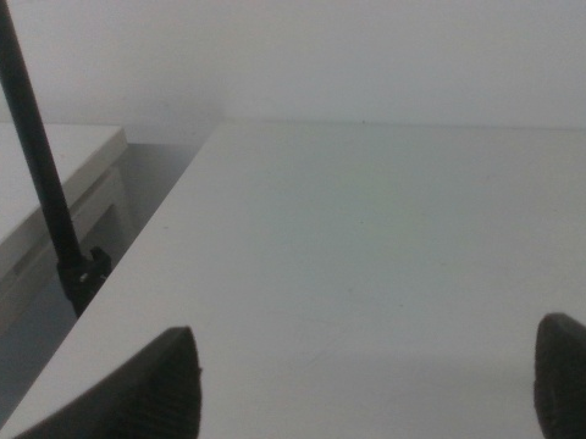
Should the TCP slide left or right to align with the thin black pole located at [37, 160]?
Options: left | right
left
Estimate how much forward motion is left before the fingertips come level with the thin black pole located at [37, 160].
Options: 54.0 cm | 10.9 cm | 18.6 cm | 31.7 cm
31.7 cm
